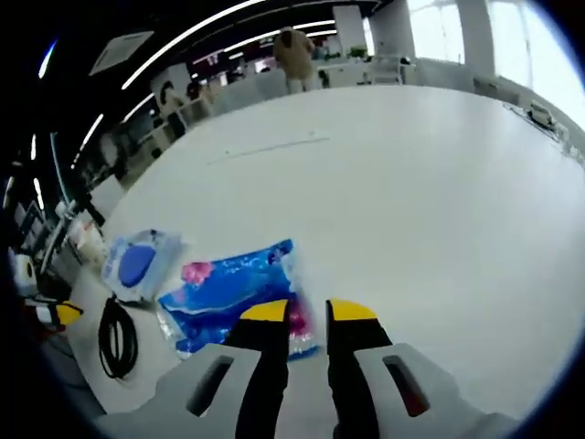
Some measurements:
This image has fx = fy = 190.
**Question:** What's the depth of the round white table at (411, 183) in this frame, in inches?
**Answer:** 8.1

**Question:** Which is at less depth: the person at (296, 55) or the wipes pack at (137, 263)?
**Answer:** wipes pack

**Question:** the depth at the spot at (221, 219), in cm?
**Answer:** 24.2

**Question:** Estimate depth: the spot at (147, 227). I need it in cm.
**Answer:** 28.6

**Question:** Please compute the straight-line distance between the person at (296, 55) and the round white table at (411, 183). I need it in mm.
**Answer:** 2484

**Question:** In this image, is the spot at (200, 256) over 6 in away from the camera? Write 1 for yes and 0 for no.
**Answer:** 1

